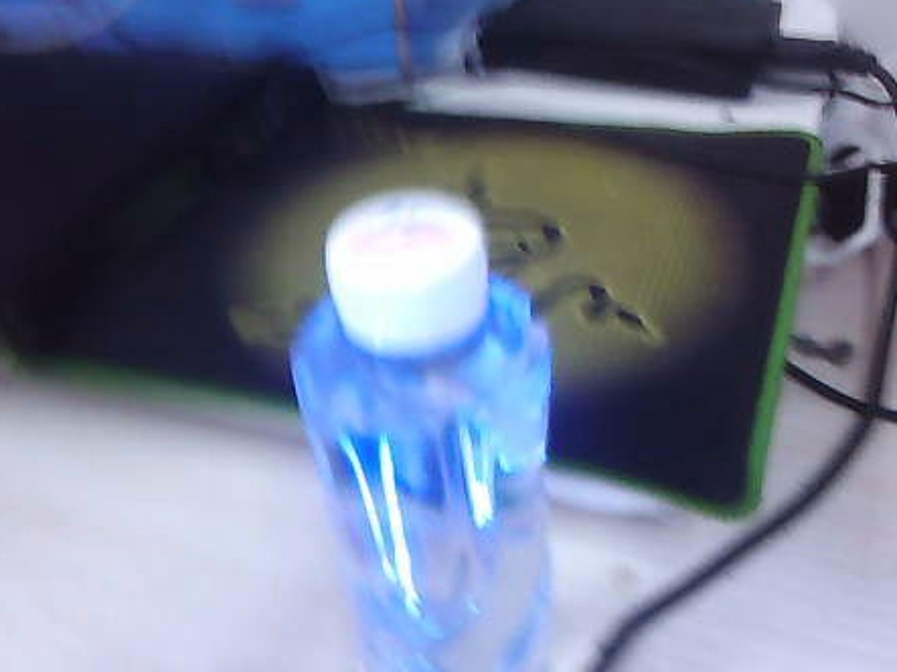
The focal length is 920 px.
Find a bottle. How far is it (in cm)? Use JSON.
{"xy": [430, 492], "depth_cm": 18.7}
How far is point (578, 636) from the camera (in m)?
0.309
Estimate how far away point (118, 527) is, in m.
0.356
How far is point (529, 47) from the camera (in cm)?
50.4
